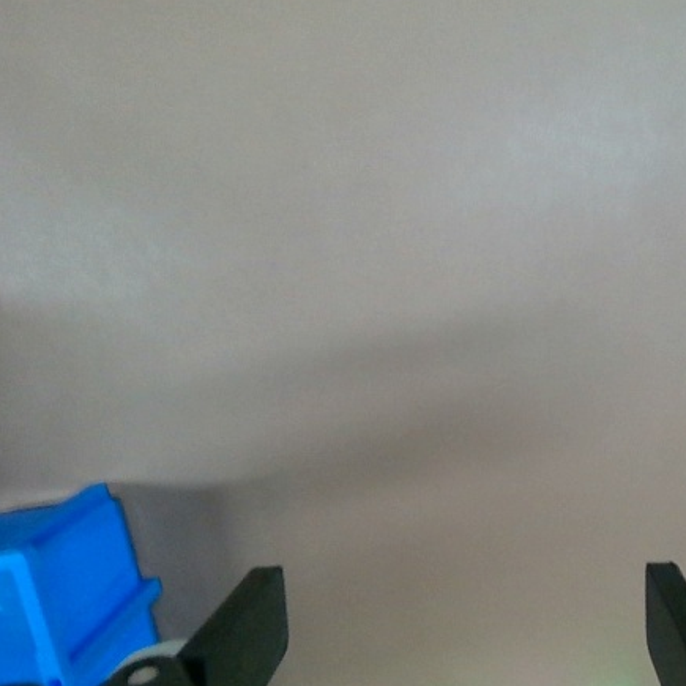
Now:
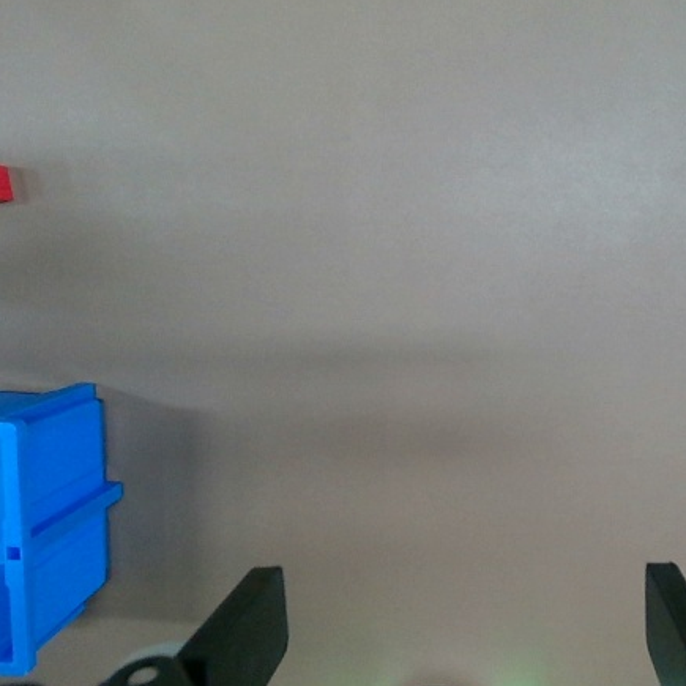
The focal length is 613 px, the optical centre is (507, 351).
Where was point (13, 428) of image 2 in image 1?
[21, 557]
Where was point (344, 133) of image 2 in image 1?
[300, 161]
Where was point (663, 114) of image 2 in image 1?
[640, 61]
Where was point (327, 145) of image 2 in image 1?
[285, 179]
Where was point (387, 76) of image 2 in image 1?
[331, 89]
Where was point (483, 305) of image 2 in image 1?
[489, 312]
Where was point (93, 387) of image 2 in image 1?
[105, 487]
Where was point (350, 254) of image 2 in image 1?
[337, 289]
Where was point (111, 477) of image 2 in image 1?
[145, 574]
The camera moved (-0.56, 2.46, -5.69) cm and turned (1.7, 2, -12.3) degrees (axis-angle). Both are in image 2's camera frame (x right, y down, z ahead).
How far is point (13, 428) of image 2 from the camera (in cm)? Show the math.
Same point in image 1: (21, 557)
Lens distortion: small
Corrected for the turn = (21, 557) rotated by (-1.7, -2, 12.3) degrees = (-55, 469)
Shift in x = -55 - 13 = -68 px
Pixels from centre = -55 - 507 = -562 px
Depth = (focal length * move right - pixels from centre * move ahead) / shift = (613 * (-0.56) - (-562) * (-5.69)) / (-68) = (-343.28 - 3197.78) / (-68) = -3541.06 / (-68) = 52.1 cm
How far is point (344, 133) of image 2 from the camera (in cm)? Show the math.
Same point in image 1: (300, 161)
Lens distortion: small
Corrected for the turn = (300, 161) rotated by (-1.7, -2, 12.3) degrees = (322, 137)
Shift in x = 322 - 344 = -22 px
Pixels from centre = 322 - 507 = -185 px
Depth = (focal length * move right - pixels from centre * move ahead) / shift = (613 * (-0.56) - (-185) * (-5.69)) / (-22) = (-343.28 - 1052.65) / (-22) = -1395.93 / (-22) = 63.5 cm
